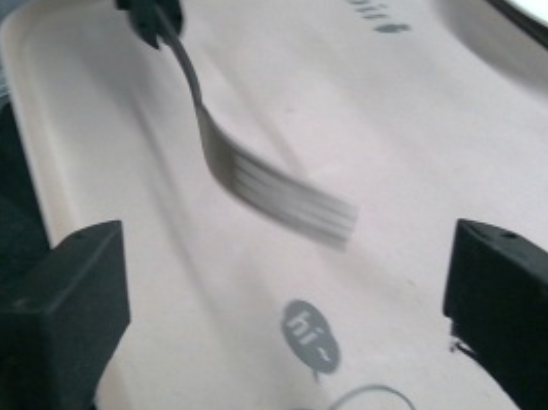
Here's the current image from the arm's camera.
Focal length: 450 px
How long is the printed drawing, as best you can tell?
3.2 centimetres.

How wide does the printed drawing measure?
1.7 centimetres.

Along the viewing direction, how far away is the printed drawing?
18.2 centimetres.

